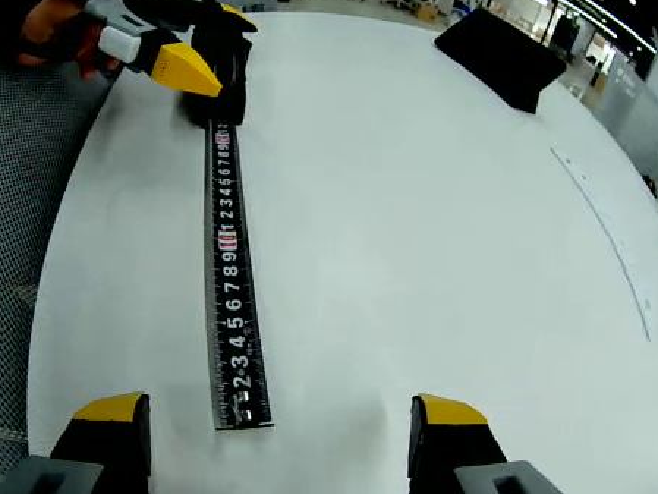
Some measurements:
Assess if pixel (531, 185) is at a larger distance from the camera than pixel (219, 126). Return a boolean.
True

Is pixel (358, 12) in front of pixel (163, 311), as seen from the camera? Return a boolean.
False

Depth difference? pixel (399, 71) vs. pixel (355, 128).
In this image, pixel (399, 71) is behind pixel (355, 128) by roughly 3.7in.

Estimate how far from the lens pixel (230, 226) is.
The camera depth at pixel (230, 226) is 6.9in.

